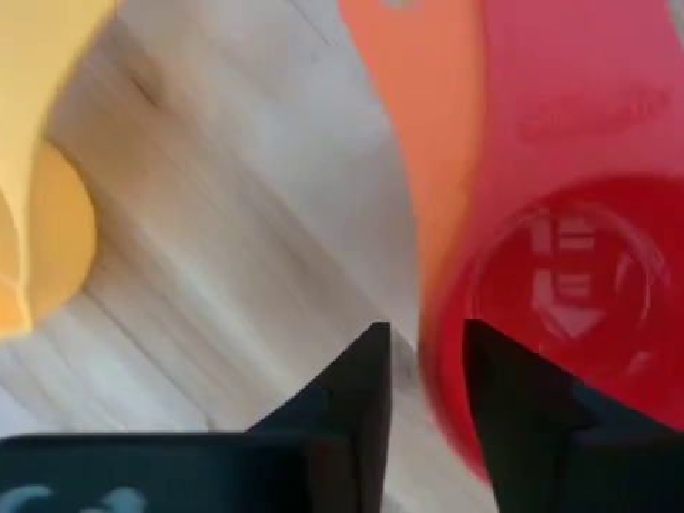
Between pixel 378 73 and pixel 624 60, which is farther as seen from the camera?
pixel 378 73

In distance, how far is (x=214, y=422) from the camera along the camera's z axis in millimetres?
172

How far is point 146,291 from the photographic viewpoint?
168 mm

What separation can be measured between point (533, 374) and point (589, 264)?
0.226ft

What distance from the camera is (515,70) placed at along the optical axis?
0.377ft

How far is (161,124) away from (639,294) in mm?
157

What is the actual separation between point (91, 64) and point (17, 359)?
0.364 ft

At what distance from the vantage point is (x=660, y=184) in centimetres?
11.0

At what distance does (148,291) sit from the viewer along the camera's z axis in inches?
6.61

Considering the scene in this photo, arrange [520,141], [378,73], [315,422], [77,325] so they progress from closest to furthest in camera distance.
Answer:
[315,422]
[520,141]
[378,73]
[77,325]

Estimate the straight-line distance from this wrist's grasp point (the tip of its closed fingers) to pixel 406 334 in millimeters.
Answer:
47

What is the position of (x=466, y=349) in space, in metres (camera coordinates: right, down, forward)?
(0.027, 0.020, 0.096)

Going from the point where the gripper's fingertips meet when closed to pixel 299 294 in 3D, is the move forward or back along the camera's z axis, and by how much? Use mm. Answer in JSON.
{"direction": "forward", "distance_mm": 51}

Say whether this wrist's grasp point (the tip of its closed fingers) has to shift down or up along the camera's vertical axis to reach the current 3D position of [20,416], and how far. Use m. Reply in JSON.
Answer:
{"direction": "down", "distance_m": 0.041}

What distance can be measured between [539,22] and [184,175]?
0.117 meters

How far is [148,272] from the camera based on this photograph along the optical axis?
16.7cm

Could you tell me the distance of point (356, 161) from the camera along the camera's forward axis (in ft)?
0.487

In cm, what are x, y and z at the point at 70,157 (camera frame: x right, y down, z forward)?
(-9.2, -3.4, 16.4)

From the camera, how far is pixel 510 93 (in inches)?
4.51

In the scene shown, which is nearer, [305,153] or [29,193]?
[29,193]

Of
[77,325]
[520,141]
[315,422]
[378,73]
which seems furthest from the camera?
[77,325]

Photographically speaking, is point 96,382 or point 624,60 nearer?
point 624,60

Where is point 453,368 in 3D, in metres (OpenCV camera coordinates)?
(0.027, 0.027, 0.110)

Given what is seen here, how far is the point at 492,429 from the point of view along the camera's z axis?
0.267ft

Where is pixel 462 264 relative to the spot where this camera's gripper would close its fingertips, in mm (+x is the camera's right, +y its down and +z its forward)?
(10, -18, 6)

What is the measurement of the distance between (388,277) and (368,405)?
0.292 feet

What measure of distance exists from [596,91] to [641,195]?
0.030 meters
